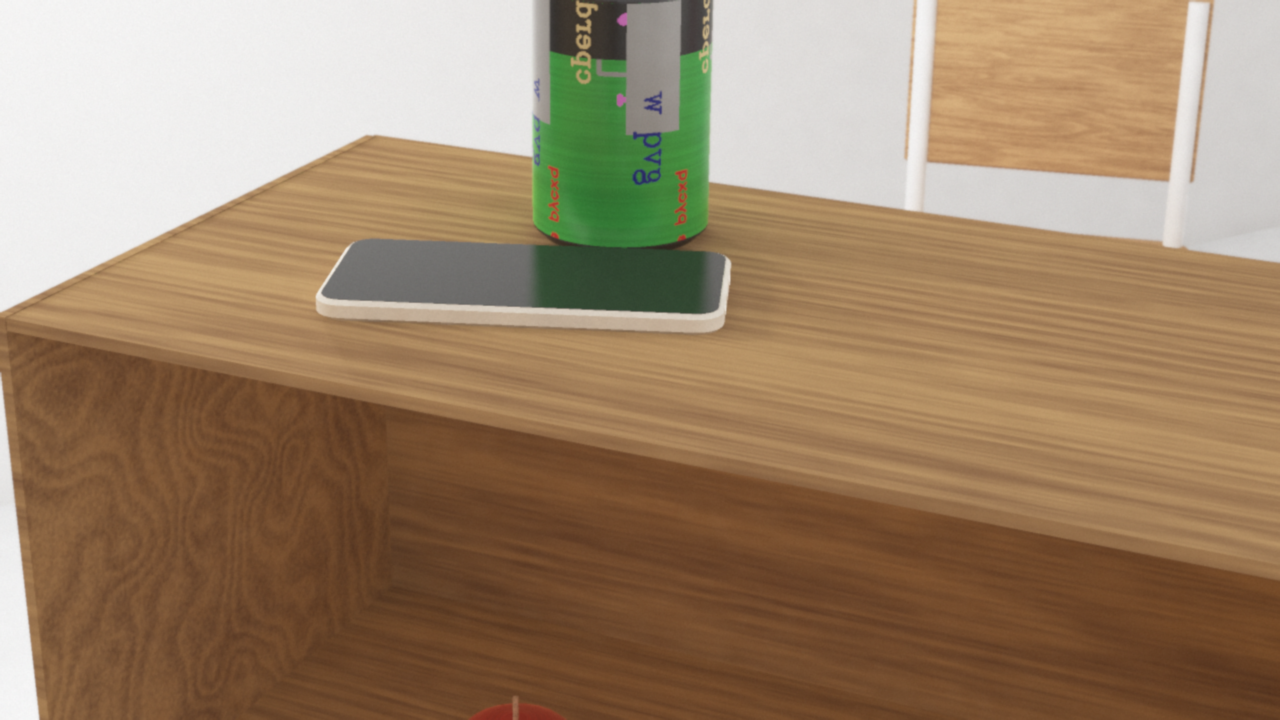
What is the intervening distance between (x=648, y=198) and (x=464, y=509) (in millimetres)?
280

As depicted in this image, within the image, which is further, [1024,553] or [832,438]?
[1024,553]

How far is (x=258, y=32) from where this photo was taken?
3.268 m

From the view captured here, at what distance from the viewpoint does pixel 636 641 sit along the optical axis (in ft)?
3.492

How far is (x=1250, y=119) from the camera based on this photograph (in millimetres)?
4494

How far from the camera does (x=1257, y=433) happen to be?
0.710m

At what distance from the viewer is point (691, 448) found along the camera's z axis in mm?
694

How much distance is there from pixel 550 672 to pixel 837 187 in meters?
2.998

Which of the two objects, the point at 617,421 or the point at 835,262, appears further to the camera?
the point at 835,262

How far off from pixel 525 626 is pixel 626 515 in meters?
0.087

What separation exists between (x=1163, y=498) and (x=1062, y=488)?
31 millimetres

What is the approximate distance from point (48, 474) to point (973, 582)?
414mm

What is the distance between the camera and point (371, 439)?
3.513 feet

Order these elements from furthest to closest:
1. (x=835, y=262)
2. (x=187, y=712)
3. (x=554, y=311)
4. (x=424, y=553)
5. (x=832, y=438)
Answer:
1. (x=424, y=553)
2. (x=187, y=712)
3. (x=835, y=262)
4. (x=554, y=311)
5. (x=832, y=438)

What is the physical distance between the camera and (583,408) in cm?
72.3

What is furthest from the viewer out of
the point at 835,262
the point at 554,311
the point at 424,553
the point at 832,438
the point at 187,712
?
the point at 424,553

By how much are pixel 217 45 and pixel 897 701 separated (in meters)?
2.442

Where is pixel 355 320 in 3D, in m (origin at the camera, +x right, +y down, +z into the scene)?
(-0.107, -0.015, 0.797)

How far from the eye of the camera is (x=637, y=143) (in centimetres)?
84.7

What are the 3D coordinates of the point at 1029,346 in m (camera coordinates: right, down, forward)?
(0.143, -0.005, 0.781)

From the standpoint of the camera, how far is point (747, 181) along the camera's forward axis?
3.854 m

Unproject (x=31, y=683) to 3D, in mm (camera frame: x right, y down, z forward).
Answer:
(-807, 429, 2816)
